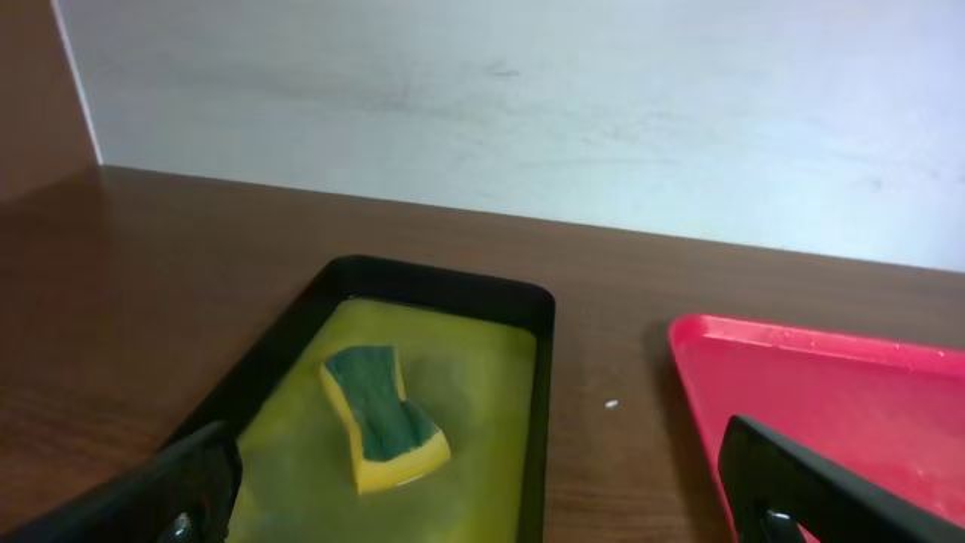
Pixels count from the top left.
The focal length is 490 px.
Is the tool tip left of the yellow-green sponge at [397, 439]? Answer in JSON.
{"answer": false}
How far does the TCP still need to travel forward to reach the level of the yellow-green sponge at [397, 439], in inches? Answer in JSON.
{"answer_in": 5.1}
